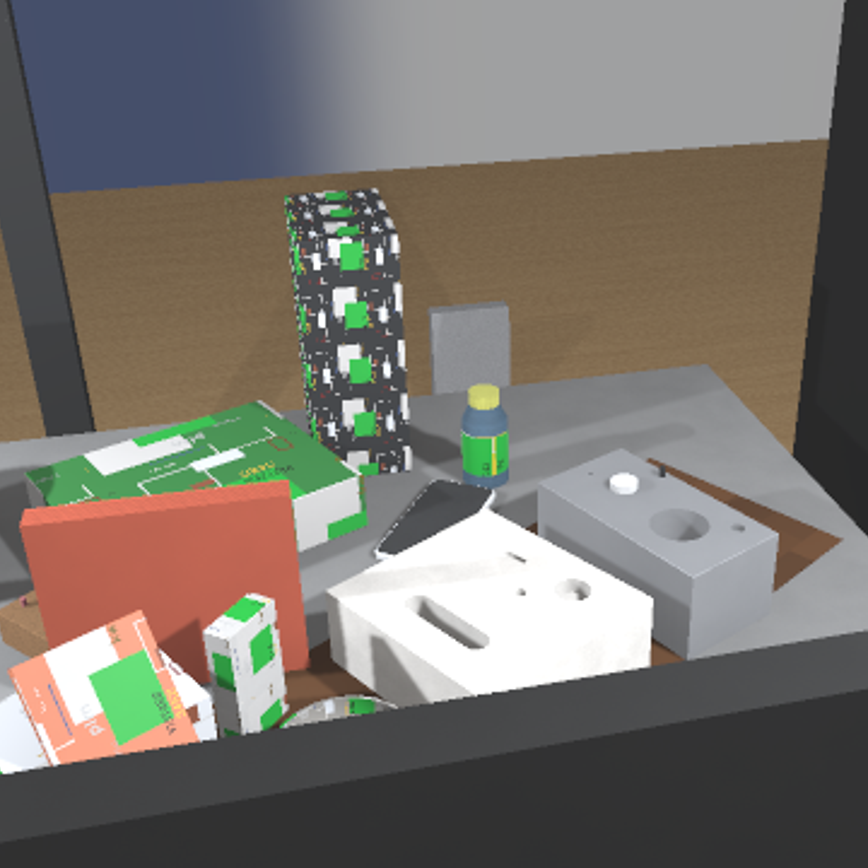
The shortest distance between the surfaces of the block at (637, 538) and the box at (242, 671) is 272 mm.
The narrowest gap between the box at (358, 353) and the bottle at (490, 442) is 54 mm.
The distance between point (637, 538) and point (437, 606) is 170 mm.
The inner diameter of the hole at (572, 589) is 29 mm.
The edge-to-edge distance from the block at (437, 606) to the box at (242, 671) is 59 mm.
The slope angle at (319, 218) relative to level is 0 deg.
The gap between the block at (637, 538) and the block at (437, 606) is 29 mm.
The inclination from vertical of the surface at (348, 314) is 0 deg.
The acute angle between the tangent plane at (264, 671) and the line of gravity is 0 deg.
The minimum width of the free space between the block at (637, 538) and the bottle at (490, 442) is 123 mm.
